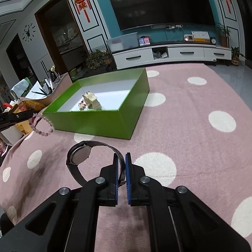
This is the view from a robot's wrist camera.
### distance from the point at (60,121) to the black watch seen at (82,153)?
about 20.4 cm

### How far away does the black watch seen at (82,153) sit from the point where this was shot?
about 13.5 cm

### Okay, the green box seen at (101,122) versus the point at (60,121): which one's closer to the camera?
the green box seen at (101,122)

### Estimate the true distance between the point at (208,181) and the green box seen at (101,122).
about 21.6 cm

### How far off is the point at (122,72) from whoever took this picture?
about 35.3 cm

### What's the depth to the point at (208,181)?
about 13.5 cm

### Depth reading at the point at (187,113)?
about 24.8 cm

